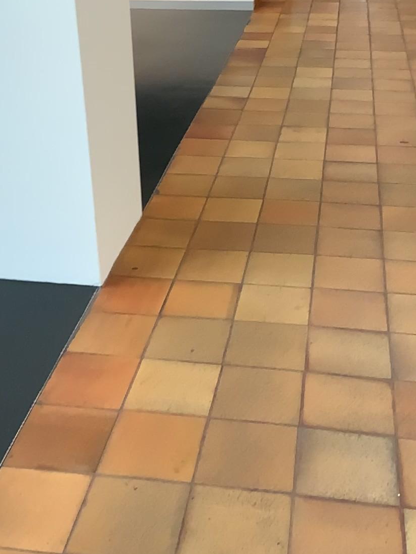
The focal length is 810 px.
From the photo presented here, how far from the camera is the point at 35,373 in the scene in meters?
2.46

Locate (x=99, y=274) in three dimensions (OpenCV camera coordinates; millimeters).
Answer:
(-392, -8, 2947)

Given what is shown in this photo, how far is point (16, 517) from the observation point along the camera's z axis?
1.96 metres

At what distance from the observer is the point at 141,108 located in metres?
4.58

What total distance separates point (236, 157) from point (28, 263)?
145 centimetres

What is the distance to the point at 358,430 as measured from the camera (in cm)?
221

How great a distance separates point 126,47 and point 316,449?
1.66 metres

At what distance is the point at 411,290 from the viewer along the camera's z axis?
2.84 metres

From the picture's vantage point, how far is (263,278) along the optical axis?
9.62 feet

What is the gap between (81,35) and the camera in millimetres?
2635

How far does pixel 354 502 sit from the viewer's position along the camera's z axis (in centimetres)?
198

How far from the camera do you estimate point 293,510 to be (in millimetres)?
1962

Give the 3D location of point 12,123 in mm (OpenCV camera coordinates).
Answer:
(-640, -504, 2616)

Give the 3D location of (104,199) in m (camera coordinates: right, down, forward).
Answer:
(-0.38, -0.29, 2.95)

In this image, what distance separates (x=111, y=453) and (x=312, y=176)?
1987 millimetres
